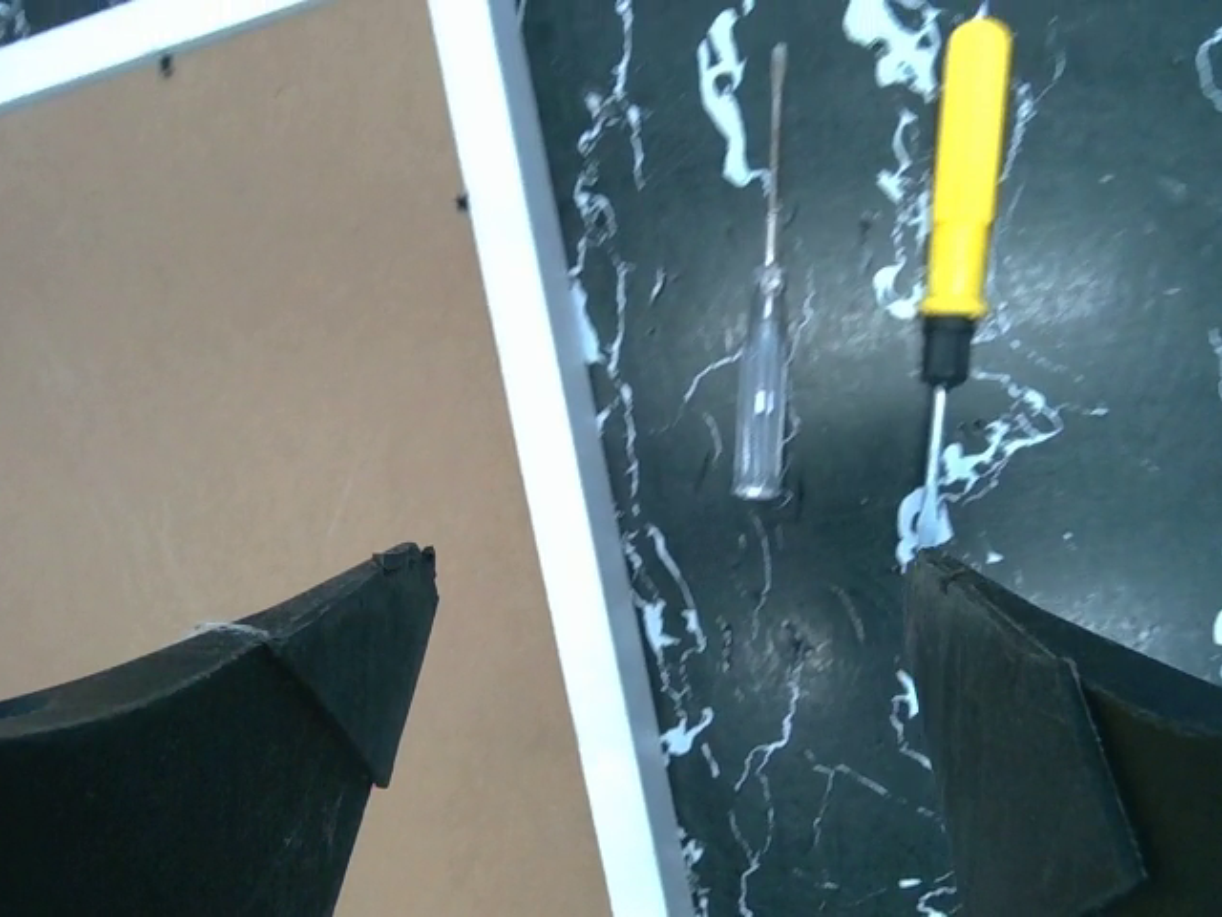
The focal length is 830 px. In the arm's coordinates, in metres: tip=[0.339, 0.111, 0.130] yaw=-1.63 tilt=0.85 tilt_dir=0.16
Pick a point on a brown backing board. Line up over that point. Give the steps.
Brown backing board: at (195, 354)
Spot straight below the gripper: (760, 505)
Gap right in the image ≈ -0.189 m
Gap up in the image ≈ 0.050 m
Image right, in the arm's axes = (cos(yaw), sin(yaw)) = (cos(-1.63), sin(-1.63)) = (-0.059, -0.998)
Image up, in the arm's axes = (-sin(yaw), cos(yaw)) = (0.998, -0.059)
Move = gap right × image right + gap up × image up = -0.189 × (-0.059, -0.998) + 0.050 × (0.998, -0.059) = (0.061, 0.186) m
Target = tip + move = (0.339, 0.111) + (0.061, 0.186) = (0.400, 0.297) m
Length of the move = √(0.061² + 0.186²) = 0.196 m
Lined up already (within 0.02 m)? 0.196 ≥ 0.02, so no
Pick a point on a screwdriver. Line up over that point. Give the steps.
Screwdriver: at (955, 306)
Spot straight below the gripper: (760, 505)
Gap right in the image ≈ 0.057 m
Gap up in the image ≈ 0.057 m
Image right, in the arm's axes = (cos(yaw), sin(yaw)) = (cos(-1.63), sin(-1.63)) = (-0.059, -0.998)
Image up, in the arm's axes = (-sin(yaw), cos(yaw)) = (0.998, -0.059)
Move = gap right × image right + gap up × image up = 0.057 × (-0.059, -0.998) + 0.057 × (0.998, -0.059) = (0.054, -0.060) m
Target = tip + move = (0.339, 0.111) + (0.054, -0.060) = (0.393, 0.051) m
Length of the move = √(0.054² + (-0.060)²) = 0.081 m
Lined up already (within 0.02 m)? 0.081 ≥ 0.02, so no
